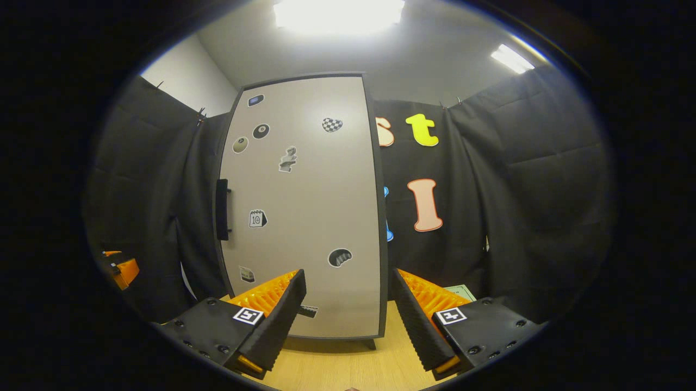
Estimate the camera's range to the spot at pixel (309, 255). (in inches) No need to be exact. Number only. 14
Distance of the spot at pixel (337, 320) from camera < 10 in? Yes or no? no
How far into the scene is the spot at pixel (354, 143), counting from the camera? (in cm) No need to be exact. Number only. 34
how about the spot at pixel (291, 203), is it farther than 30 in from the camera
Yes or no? no
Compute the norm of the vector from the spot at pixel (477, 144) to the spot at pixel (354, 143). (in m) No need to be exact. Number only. 0.74
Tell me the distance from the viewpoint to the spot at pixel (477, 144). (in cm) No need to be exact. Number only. 64
